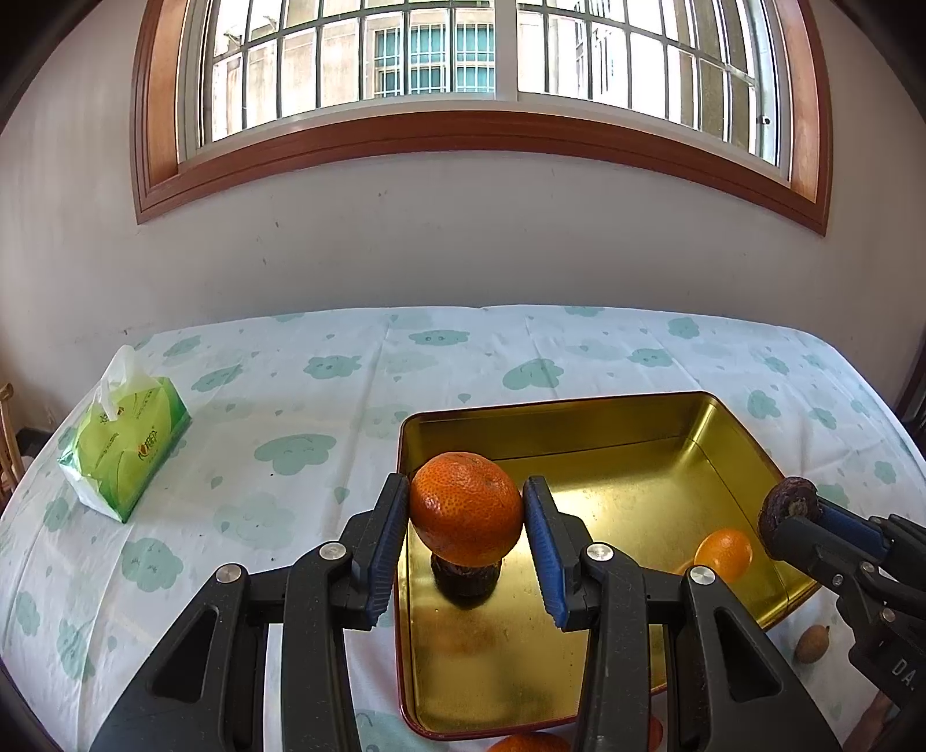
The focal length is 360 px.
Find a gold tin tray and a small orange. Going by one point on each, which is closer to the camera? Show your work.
Gold tin tray: at (654, 471), depth ≈ 23.9 cm
Small orange: at (464, 505), depth ≈ 10.5 cm
Comparison: 10.5 < 23.9
Closer to the camera: small orange
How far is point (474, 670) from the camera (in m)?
0.136
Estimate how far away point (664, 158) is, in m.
0.434
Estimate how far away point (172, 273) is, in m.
0.535
